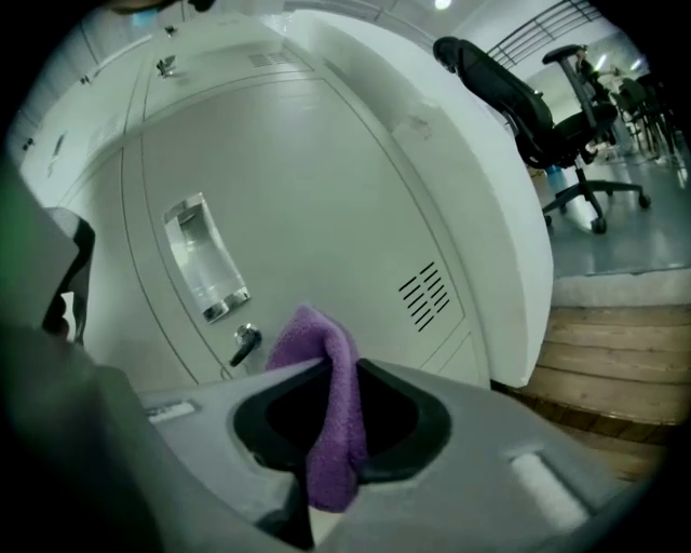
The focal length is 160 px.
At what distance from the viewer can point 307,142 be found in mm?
142

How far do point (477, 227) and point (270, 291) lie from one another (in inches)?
9.39

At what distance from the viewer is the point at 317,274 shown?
13.9cm

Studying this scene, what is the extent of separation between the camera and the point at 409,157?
7.24 inches

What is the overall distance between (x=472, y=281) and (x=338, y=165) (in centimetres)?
23.6

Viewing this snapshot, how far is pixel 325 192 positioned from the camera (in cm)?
14.6

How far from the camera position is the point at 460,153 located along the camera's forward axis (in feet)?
0.436

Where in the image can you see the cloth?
(342, 421)

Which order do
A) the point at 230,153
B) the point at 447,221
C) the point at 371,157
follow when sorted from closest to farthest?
the point at 230,153
the point at 371,157
the point at 447,221

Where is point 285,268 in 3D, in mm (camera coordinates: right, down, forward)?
(-51, -6, 130)

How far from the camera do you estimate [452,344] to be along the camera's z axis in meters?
0.196

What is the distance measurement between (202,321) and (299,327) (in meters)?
0.084

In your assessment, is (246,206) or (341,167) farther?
(341,167)

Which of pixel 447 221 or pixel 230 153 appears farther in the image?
pixel 447 221

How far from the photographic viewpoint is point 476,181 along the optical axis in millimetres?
138

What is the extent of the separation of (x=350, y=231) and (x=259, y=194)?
0.293ft

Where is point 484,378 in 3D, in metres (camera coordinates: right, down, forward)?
(0.269, 0.202, 0.231)

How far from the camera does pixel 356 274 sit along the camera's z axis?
5.97 inches

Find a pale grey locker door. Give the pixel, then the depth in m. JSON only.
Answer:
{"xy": [323, 183], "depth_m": 0.145}
